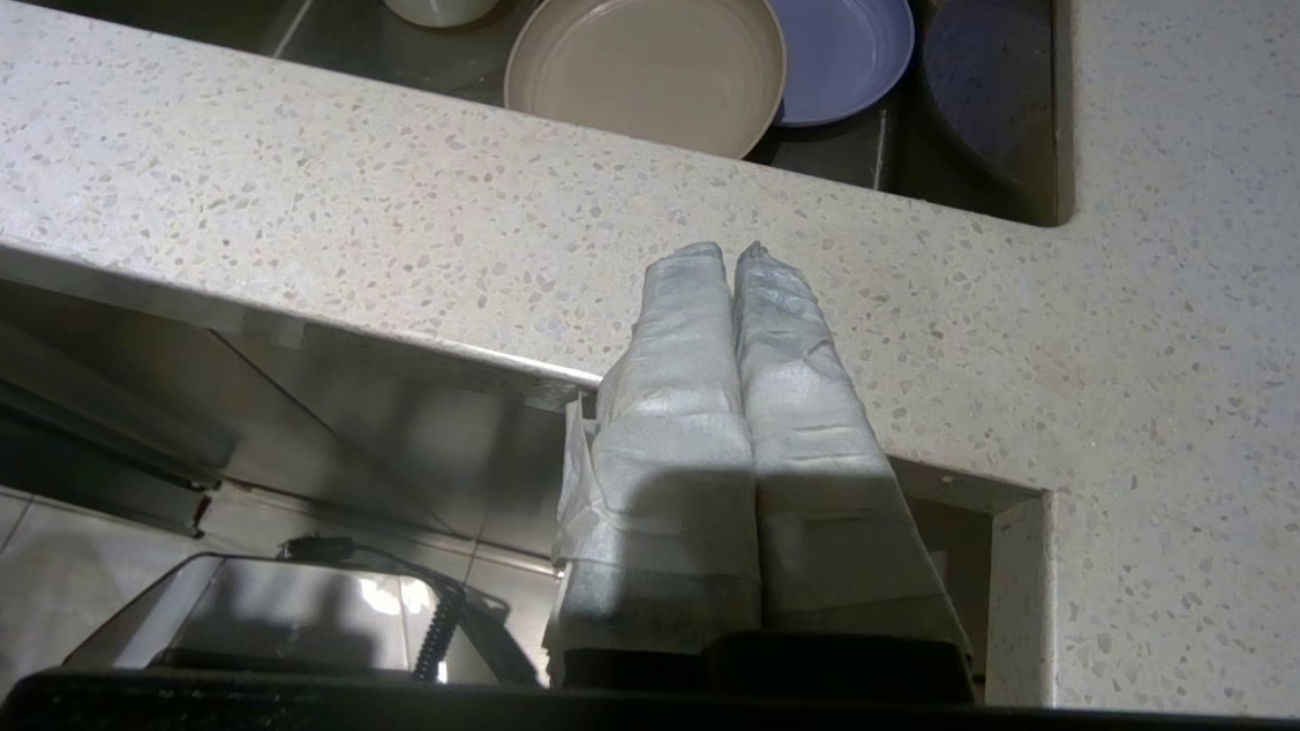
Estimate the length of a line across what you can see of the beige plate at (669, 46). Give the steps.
Physical size ≈ 19.5 cm
Edges: (532, 17), (785, 72)
Size in the image = √((785 − 532)² + (72 − 17)²) = 259 px
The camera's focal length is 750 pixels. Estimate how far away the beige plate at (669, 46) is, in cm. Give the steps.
Depth = focal length × physical size ÷ size in the image = 750 × 19.5 ÷ 259 = 56.5 cm
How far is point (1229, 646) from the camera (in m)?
0.228
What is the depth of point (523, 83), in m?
0.547
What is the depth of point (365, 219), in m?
0.265
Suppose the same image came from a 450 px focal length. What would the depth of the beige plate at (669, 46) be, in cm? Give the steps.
Depth = focal length × physical size ÷ size in the image = 450 × 19.5 ÷ 259 = 33.9 cm
